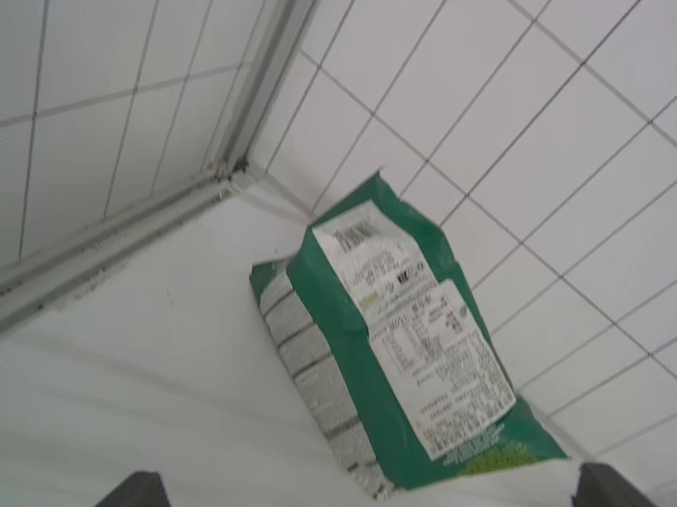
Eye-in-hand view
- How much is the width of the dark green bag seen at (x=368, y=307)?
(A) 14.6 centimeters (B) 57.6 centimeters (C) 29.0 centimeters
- A
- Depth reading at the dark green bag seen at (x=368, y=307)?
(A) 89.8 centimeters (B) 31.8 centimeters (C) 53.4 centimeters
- B
